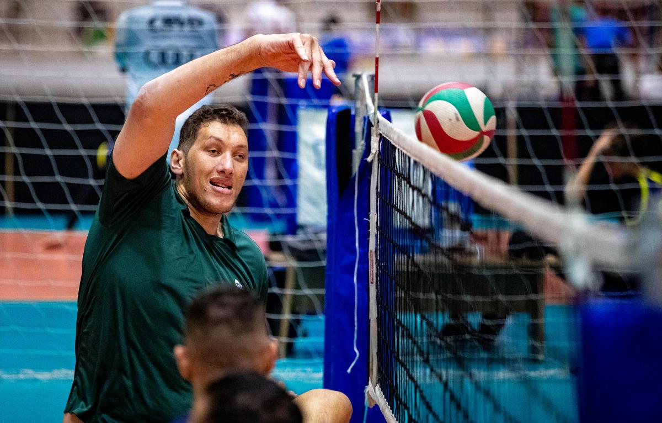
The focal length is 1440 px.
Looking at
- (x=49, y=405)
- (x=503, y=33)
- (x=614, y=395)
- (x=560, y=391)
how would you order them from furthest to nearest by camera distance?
(x=503, y=33) → (x=49, y=405) → (x=560, y=391) → (x=614, y=395)

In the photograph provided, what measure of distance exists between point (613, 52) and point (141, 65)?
427 cm

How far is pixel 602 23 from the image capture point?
599 inches

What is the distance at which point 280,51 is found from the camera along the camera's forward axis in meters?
4.33

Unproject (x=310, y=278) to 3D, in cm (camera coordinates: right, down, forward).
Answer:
(-15, 47, 1016)

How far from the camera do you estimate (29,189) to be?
1902 cm

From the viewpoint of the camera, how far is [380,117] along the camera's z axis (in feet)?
18.2

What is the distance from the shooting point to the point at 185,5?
13.6m

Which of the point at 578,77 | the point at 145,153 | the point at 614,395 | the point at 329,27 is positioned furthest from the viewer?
the point at 578,77

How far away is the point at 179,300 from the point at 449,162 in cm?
120

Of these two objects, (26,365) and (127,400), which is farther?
(26,365)

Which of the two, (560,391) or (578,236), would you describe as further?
(560,391)

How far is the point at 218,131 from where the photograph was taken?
4.82 meters

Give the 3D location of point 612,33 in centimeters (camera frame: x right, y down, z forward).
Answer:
(294, -186, 1507)

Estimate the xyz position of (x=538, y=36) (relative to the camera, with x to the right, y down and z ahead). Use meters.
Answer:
(2.64, -2.23, 18.36)

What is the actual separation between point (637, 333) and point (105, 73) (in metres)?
19.7

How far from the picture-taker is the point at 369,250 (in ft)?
18.8

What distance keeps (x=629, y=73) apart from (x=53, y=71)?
8.11 meters

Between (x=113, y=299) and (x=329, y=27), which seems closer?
(x=113, y=299)

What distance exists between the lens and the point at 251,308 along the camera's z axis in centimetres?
308

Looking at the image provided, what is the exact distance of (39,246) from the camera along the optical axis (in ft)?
51.2

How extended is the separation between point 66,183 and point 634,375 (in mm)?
17637

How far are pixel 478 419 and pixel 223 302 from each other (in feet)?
5.60
